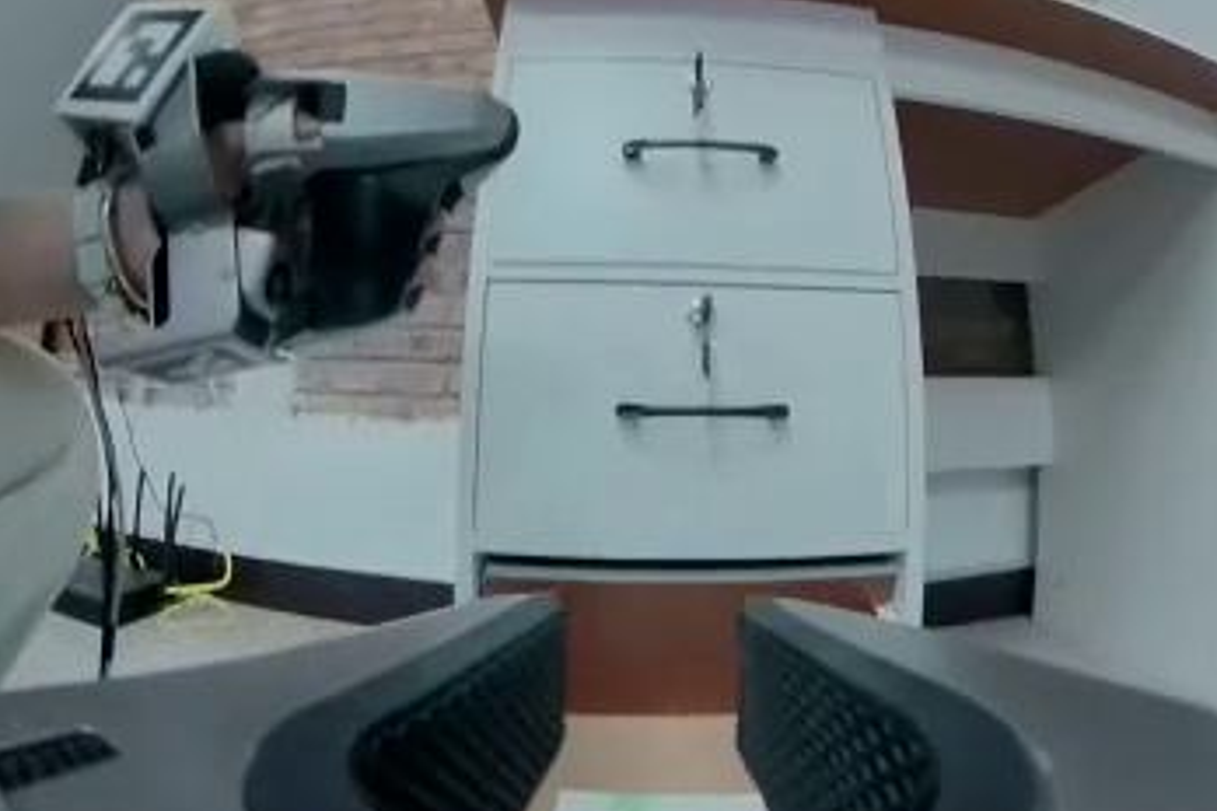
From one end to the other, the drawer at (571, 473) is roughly 303 mm.
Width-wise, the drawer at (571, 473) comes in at 185 mm.
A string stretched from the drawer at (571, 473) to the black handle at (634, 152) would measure 234 mm.
